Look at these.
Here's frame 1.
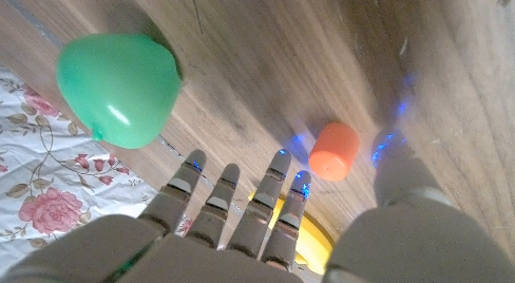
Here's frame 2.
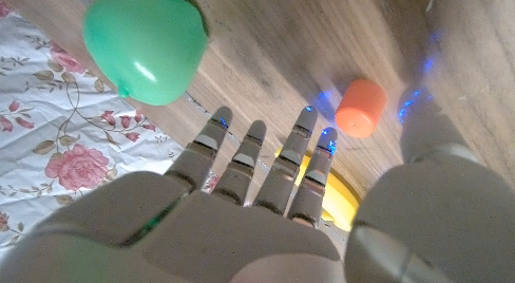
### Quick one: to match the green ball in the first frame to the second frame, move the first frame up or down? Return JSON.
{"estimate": "up"}

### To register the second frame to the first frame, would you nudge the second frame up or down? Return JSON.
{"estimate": "down"}

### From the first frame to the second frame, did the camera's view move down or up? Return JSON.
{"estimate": "down"}

